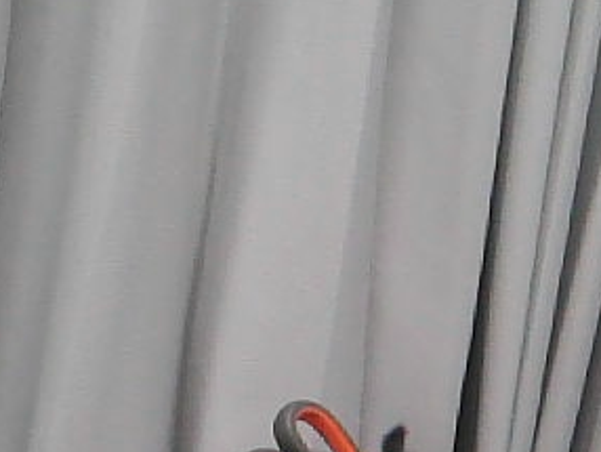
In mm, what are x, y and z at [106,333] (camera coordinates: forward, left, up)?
(677, 125, -69)

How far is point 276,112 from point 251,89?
0.078 ft

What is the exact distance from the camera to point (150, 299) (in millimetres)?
690

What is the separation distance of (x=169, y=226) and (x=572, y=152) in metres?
0.324

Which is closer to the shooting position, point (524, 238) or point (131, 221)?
point (131, 221)

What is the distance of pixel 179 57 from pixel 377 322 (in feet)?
0.788

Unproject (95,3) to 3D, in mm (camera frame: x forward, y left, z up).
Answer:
(669, 129, 141)

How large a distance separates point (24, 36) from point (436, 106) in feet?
0.971

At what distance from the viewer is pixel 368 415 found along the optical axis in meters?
0.769

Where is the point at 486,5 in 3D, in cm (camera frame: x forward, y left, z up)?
(76.9, -13.9, 16.5)

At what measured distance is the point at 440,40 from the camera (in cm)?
76.7

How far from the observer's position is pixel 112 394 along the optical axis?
684 mm

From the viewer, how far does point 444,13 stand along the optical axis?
30.12 inches

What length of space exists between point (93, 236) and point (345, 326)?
186 millimetres

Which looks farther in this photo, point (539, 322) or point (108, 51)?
point (539, 322)

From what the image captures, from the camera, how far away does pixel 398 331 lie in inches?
30.99

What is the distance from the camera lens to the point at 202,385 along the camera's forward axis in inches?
28.56

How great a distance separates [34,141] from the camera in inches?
26.79

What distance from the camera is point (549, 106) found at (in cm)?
78.4

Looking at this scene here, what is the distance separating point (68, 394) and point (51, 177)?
0.139 metres

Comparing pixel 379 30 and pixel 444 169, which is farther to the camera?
pixel 444 169
